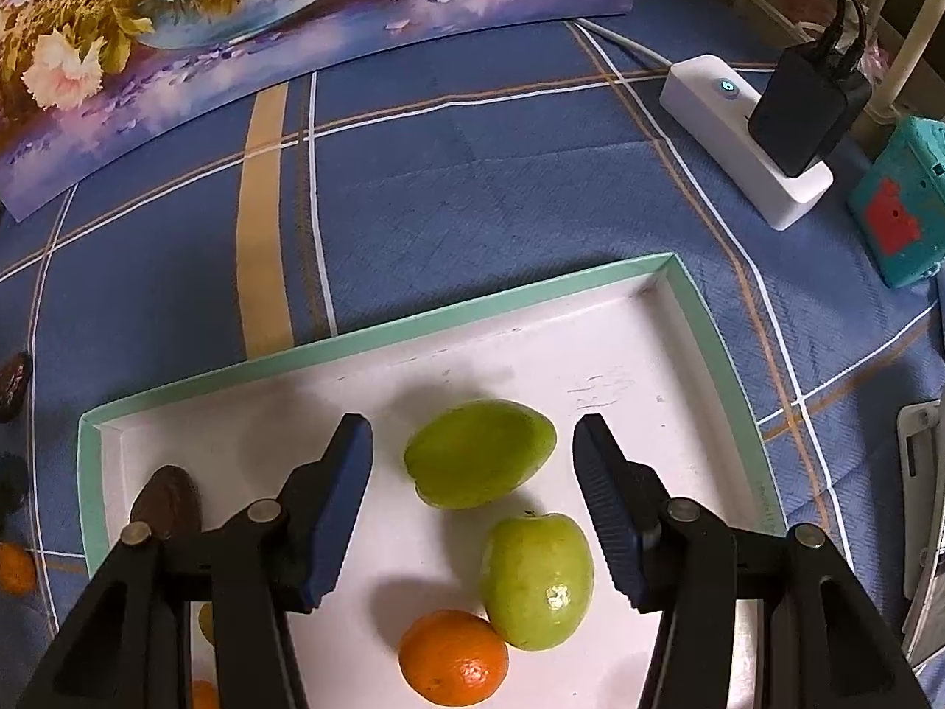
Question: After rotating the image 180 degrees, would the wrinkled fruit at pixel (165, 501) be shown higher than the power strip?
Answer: yes

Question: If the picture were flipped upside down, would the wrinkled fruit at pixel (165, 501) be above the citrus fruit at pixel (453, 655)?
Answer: no

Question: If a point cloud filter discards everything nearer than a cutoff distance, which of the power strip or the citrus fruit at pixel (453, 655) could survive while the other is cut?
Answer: the power strip

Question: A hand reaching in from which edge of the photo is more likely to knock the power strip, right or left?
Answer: right

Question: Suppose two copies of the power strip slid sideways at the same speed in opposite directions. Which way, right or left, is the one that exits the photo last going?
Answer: left

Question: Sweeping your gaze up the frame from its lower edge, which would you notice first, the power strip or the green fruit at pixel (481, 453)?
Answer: the green fruit

